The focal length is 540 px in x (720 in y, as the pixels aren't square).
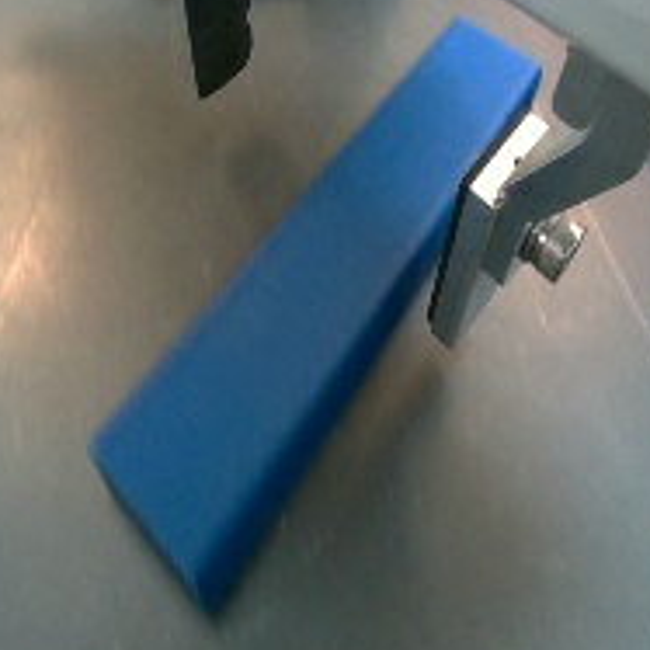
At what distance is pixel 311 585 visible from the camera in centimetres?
12.0

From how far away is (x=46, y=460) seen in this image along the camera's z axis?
0.127 metres

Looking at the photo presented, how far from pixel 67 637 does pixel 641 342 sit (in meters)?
0.152

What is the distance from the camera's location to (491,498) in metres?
0.131

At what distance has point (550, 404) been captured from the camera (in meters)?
0.142

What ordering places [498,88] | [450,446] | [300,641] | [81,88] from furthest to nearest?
[81,88] → [498,88] → [450,446] → [300,641]

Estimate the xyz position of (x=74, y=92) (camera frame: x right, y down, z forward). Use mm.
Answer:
(-88, -61, 182)

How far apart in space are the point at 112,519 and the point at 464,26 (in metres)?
0.150

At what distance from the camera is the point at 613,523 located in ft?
0.427

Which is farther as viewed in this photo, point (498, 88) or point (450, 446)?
point (498, 88)

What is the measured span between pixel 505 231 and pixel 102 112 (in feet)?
0.457

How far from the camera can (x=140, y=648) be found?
0.112 meters

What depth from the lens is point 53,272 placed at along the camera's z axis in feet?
0.491

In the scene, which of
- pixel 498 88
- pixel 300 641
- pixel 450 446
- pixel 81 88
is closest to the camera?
pixel 300 641

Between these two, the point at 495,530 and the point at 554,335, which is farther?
the point at 554,335

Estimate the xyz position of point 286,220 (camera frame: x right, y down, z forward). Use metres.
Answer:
(-0.010, -0.020, 0.135)

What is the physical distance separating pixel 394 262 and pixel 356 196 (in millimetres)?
18

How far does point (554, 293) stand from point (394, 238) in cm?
5.4

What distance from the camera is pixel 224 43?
152 millimetres

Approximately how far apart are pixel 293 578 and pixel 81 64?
0.154m

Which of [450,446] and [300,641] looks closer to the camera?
[300,641]

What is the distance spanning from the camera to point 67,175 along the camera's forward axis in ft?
0.543

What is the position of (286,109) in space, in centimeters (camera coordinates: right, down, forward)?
(-1.3, -5.6, 18.3)
